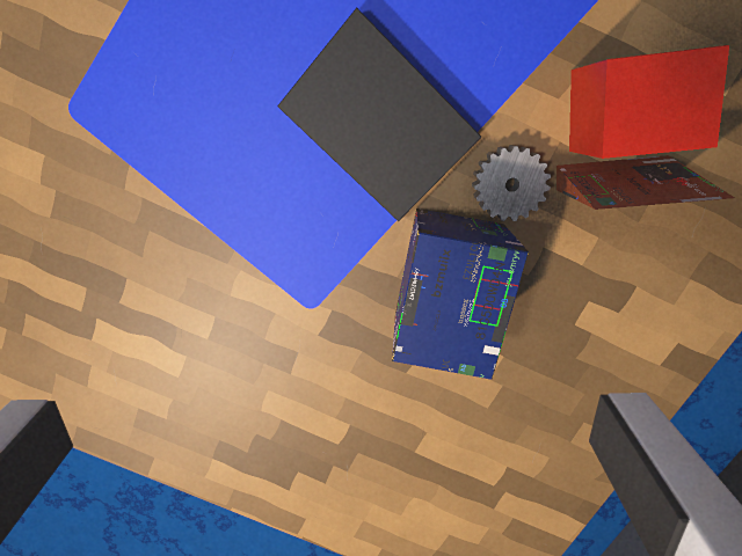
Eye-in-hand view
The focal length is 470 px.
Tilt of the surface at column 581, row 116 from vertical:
0 deg
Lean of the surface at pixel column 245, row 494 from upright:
90 deg
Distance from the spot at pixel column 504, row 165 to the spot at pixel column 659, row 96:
10.0 cm
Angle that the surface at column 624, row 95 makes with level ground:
0 deg
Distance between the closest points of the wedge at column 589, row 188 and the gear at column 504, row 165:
0.9 cm
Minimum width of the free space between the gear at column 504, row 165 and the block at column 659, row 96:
2.1 cm
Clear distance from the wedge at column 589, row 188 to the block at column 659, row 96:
0.9 cm
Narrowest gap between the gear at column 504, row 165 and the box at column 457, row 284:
0.5 cm
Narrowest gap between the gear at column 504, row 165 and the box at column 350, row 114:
1.4 cm
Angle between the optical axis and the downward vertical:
19 deg
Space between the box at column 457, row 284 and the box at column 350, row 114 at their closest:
0.5 cm
